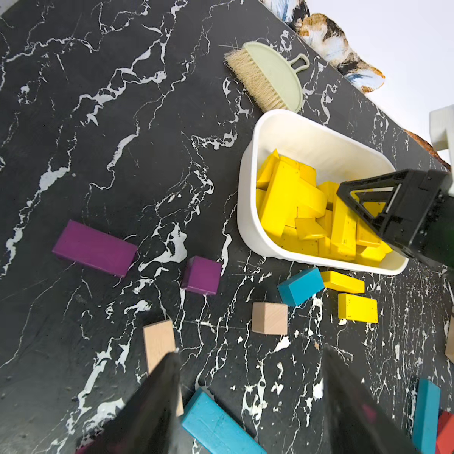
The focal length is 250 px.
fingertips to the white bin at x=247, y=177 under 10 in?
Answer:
yep
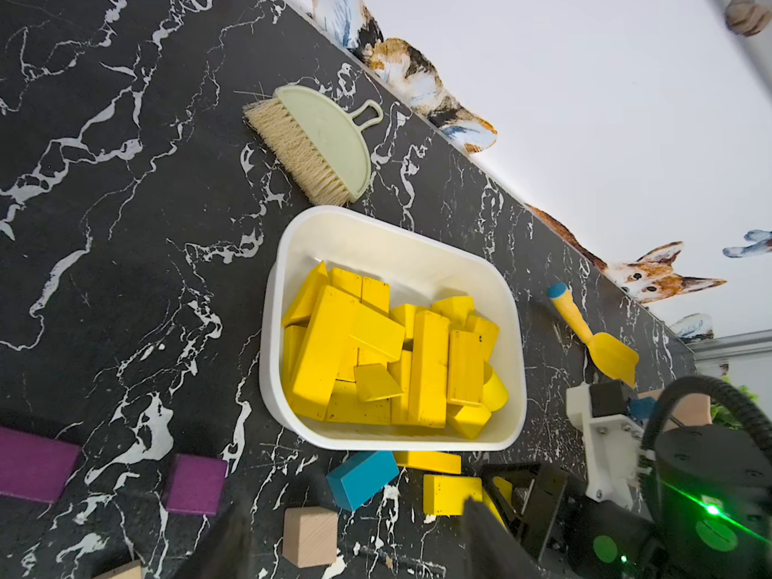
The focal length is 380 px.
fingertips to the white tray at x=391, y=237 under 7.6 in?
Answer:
nope
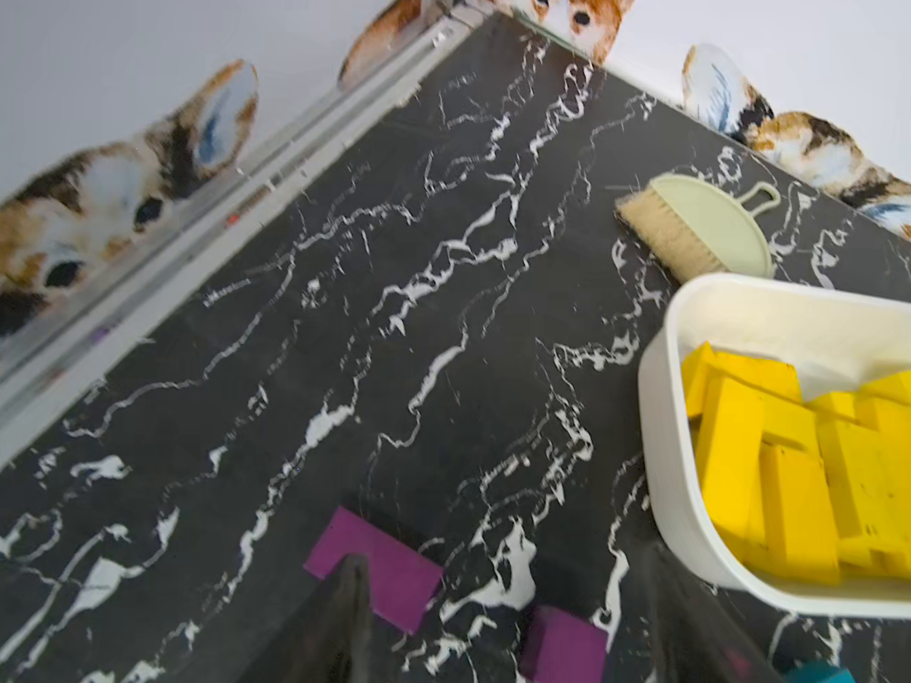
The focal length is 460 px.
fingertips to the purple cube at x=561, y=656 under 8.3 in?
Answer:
yep
